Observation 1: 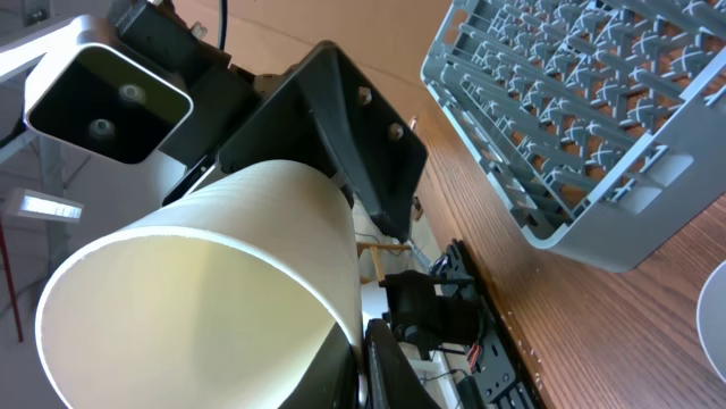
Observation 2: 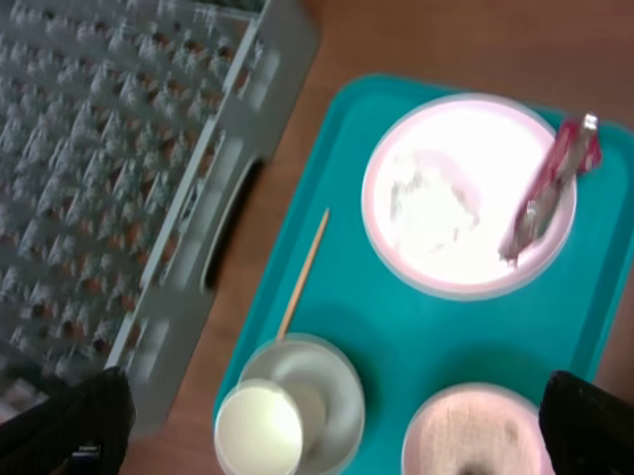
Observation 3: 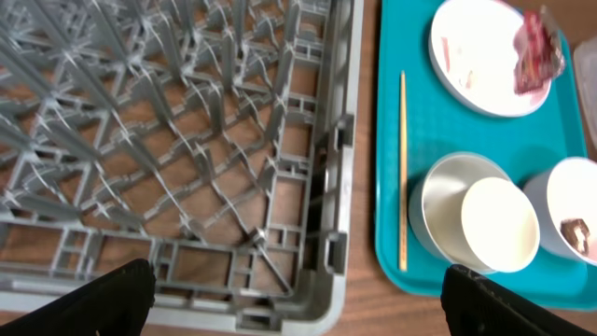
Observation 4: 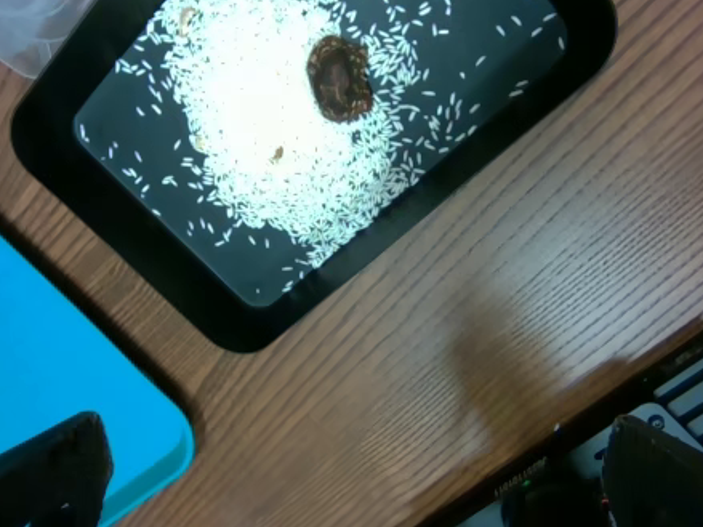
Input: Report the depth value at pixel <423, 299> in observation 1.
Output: About 18.3 inches
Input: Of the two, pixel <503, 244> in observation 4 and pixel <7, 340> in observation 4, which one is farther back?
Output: Pixel <7, 340> in observation 4
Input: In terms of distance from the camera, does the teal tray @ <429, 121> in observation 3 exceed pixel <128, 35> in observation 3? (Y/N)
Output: Y
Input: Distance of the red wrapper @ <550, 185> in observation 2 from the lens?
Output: About 13.3 inches
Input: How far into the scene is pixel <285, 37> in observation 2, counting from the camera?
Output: About 16.7 inches
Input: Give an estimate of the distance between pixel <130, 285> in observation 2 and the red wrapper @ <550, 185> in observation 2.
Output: About 17.5 inches
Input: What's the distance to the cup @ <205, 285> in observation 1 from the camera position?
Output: About 5.0 inches
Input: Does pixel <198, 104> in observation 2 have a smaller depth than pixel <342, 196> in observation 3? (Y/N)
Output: N
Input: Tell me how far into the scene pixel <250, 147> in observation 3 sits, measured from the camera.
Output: About 12.0 inches
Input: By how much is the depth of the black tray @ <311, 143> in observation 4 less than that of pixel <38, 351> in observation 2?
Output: 8.5 inches
